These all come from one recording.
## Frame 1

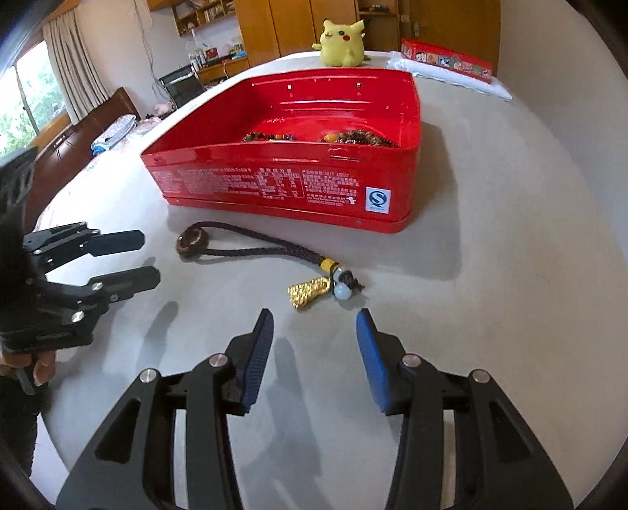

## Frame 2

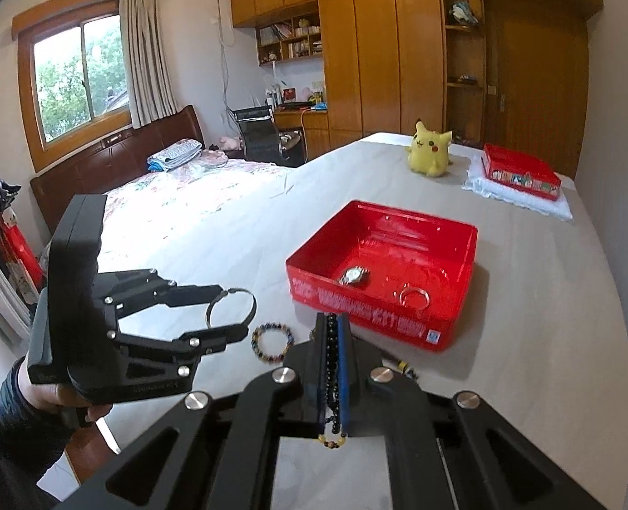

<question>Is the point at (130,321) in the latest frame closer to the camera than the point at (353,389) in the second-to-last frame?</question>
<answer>No</answer>
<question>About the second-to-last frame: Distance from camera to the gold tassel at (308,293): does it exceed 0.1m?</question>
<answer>Yes</answer>
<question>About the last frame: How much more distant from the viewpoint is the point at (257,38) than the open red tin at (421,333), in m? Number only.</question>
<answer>2.374</answer>
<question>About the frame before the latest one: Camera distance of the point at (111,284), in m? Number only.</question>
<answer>0.110</answer>
